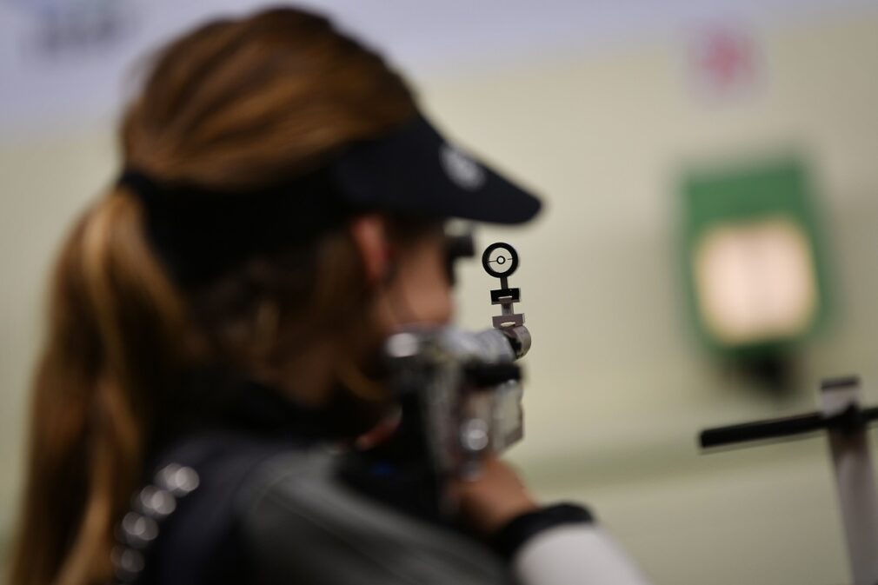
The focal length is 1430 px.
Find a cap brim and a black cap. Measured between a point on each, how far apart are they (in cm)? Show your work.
Cap brim: pixel (429, 179), depth ~ 87.6 cm
Black cap: pixel (323, 200), depth ~ 95.3 cm
Difference in the image plane ~ 7.1 cm
Depth difference = 95.3 - 87.6 = 7.7 cm
Straight-line distance = sqrt(difference in the image plane**2 + depth difference**2) = sqrt(7.1**2 + 7.7**2) = 10.5 cm
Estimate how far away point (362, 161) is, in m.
0.933
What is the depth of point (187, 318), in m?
1.084
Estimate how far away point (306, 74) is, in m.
0.980
